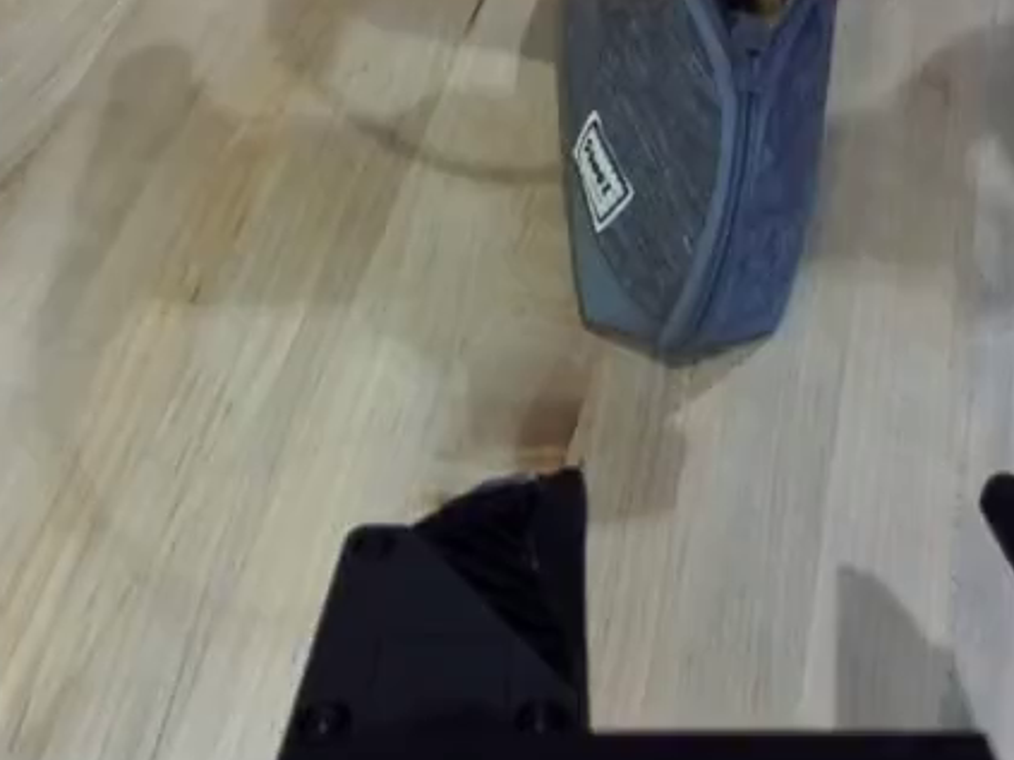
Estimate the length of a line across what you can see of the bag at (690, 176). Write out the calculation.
True size ~ 9.0 cm
Opposite edges: (564, 176), (818, 176)
Apparent size = 818 - 564 = 254 px
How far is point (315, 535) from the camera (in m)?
0.28
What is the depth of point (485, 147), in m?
0.35
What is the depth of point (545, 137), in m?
0.36
